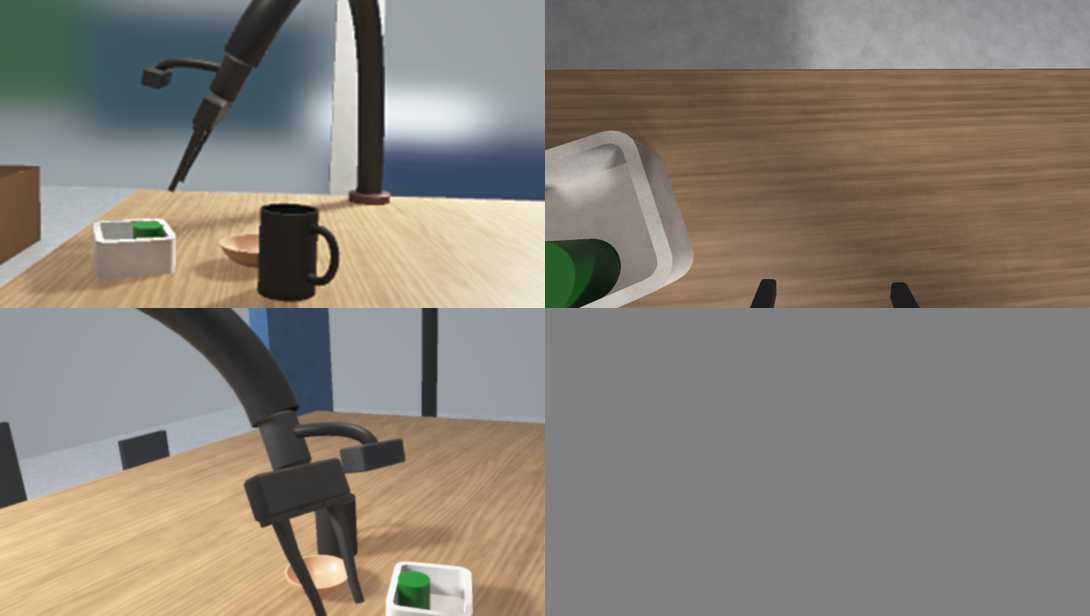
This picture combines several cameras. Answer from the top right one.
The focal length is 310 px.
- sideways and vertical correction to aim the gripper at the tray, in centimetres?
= 14.1 left, 0.7 up
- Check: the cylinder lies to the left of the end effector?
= yes
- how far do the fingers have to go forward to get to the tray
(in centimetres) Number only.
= 6.9
